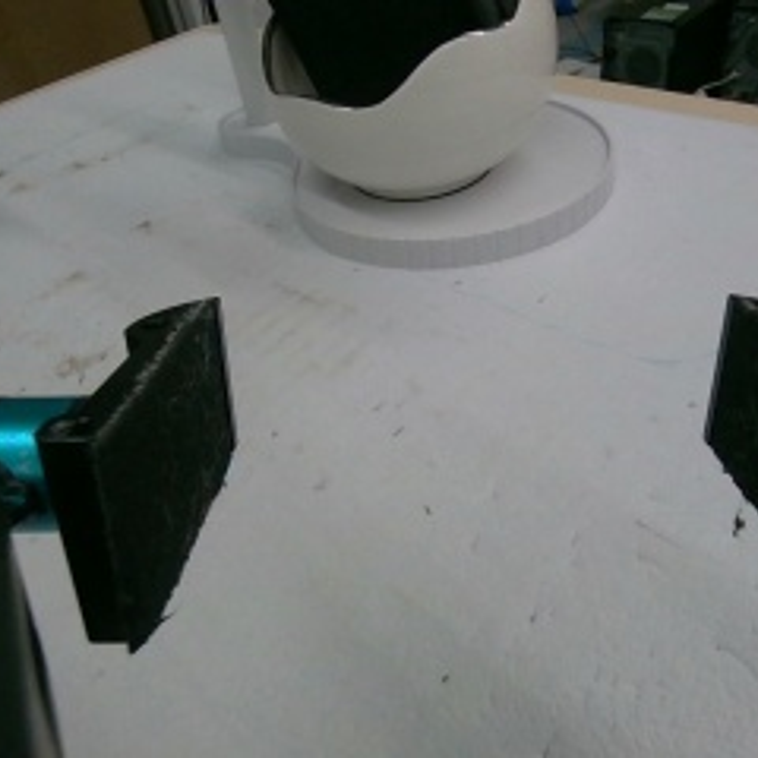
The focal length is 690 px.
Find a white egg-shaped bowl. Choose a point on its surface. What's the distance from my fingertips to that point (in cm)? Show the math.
Where the fingertips would meet: at (470, 418), depth ≈ 11.2 cm
White egg-shaped bowl: at (415, 146), depth ≈ 28.7 cm
Forward = object depth - fingertip depth = 28.7 - 11.2 = 17.5 cm
Right of the fingertips ≈ -0.9 cm
Down from the fingertips ≈ -10.3 cm
Straight-line distance = sqrt(forward^2 + right^2 + down^2) = sqrt(17.5^2 + (-0.9)^2 + (-10.3)^2) = 20.3 cm
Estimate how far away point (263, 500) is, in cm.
22.1
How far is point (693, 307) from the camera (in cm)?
26.5
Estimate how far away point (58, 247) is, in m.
0.37
